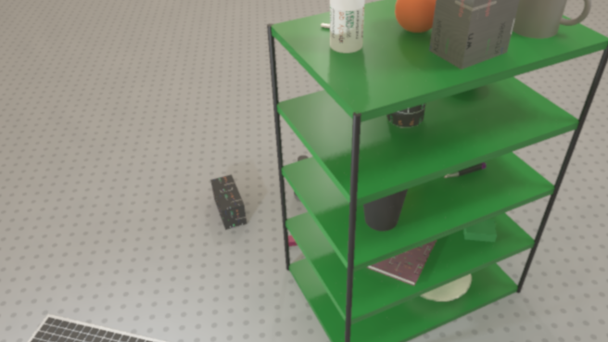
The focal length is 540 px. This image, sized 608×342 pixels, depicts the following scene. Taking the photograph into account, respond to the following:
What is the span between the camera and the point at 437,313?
1.21 m

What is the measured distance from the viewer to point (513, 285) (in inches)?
49.69

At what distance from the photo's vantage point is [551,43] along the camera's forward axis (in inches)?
33.70

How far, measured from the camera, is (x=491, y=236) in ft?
3.78

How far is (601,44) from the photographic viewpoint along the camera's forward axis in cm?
85.7

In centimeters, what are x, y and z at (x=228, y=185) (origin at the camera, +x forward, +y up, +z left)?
(147.8, -4.1, 20.5)

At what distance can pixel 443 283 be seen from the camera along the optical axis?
1.09 m

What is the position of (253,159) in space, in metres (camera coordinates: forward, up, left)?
(1.682, 0.034, 0.156)

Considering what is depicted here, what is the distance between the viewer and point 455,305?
122.5 centimetres

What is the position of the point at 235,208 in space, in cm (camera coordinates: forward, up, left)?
(141.7, -9.7, 17.7)

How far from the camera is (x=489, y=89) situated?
104.9 cm

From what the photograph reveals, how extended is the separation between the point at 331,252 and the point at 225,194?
0.42 m

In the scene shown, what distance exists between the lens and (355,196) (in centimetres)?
80.7

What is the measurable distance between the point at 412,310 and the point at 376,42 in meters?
0.64
